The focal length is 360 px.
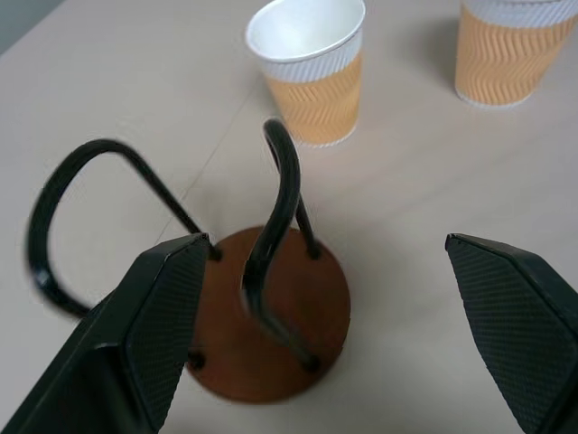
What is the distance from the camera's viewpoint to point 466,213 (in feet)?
0.73

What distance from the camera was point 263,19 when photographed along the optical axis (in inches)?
9.50

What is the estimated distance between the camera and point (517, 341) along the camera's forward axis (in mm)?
72

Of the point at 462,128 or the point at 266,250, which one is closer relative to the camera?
the point at 266,250

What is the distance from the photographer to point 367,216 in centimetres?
23.7

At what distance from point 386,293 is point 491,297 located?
5.09 inches

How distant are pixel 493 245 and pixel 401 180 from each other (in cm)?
16.7

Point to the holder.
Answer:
(272,316)

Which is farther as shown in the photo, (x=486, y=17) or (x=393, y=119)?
(x=393, y=119)

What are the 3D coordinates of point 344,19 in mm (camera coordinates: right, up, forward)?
(36, 128, 228)

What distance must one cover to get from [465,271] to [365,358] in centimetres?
11.7

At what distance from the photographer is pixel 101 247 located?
0.27m

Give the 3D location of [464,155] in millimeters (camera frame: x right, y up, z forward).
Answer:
(121, 43, 245)

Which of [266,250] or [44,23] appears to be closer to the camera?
[266,250]

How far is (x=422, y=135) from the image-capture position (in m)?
0.26

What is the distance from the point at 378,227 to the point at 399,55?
0.17 m

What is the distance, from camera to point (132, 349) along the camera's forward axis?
0.195 feet

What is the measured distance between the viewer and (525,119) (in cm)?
24.9
